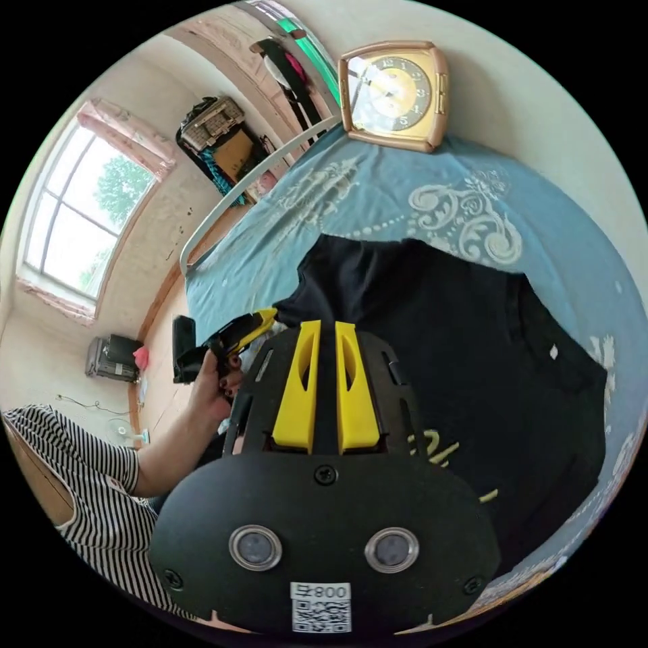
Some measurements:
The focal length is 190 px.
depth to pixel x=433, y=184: 327 millimetres
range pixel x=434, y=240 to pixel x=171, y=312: 3167 millimetres
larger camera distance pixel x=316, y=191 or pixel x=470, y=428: pixel x=316, y=191
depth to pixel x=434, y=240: 300 millimetres
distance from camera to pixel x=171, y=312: 2235 millimetres
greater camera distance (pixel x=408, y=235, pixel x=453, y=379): pixel x=408, y=235
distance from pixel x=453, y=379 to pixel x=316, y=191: 587 millimetres
